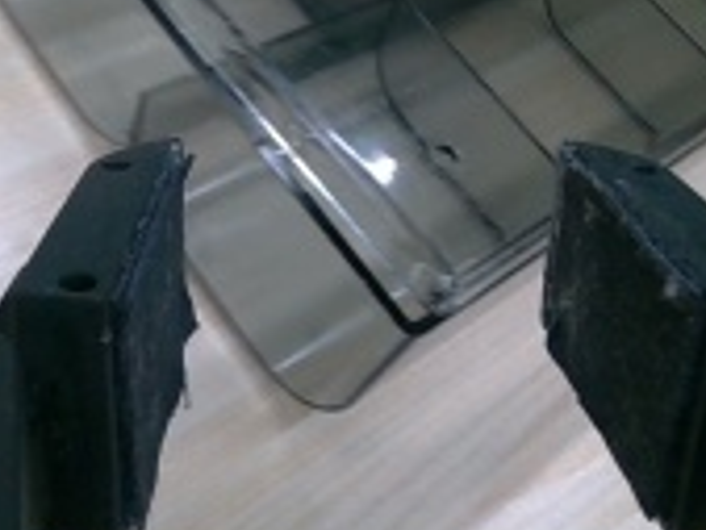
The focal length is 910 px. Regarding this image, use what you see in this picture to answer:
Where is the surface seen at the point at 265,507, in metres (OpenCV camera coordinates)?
(-0.015, 0.040, 0.152)

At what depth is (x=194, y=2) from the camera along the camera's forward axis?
134 millimetres

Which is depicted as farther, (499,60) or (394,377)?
(499,60)

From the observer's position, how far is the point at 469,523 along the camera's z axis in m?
0.162

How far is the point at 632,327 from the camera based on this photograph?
0.089 meters

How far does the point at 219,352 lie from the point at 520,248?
0.060m

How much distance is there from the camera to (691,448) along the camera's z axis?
82mm

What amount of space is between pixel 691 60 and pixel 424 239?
14.9 centimetres

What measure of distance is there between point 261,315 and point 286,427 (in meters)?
0.021

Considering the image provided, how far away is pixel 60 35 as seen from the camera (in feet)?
0.539

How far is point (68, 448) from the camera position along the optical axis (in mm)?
80

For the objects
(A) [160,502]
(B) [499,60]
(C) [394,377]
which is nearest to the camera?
(A) [160,502]

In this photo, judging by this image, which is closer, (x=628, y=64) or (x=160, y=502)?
(x=160, y=502)

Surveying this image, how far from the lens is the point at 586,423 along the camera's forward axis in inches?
7.09

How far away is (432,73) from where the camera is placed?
20.8cm

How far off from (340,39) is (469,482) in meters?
0.090

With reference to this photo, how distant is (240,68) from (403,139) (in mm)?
71

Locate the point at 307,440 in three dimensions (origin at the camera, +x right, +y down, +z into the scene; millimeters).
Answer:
(-8, 30, 159)

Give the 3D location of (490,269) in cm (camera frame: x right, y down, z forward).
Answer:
(2.0, 0.0, 13.2)

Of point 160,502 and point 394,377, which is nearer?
point 160,502

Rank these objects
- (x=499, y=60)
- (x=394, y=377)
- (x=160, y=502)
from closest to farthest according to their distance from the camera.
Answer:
(x=160, y=502), (x=394, y=377), (x=499, y=60)

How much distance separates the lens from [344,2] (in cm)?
19.8
